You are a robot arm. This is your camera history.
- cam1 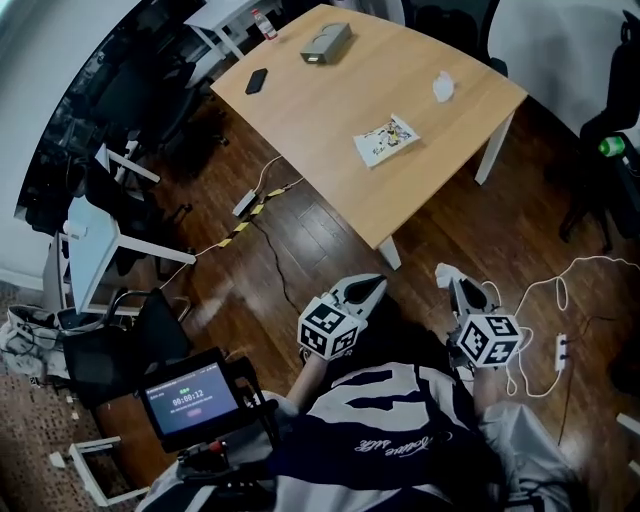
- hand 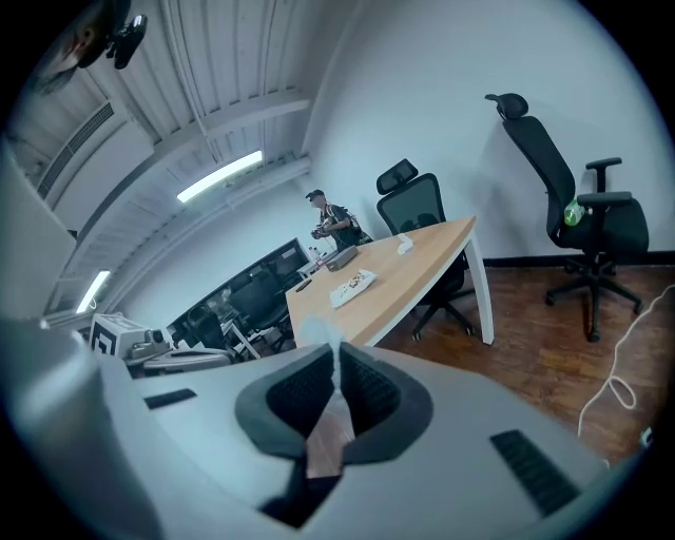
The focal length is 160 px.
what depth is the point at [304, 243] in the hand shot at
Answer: 3.34 m
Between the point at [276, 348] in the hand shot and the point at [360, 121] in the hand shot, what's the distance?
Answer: 3.11 m
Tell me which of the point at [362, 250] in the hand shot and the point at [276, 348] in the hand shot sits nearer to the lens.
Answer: the point at [362, 250] in the hand shot
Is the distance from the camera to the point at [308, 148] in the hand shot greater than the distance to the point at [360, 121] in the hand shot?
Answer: yep
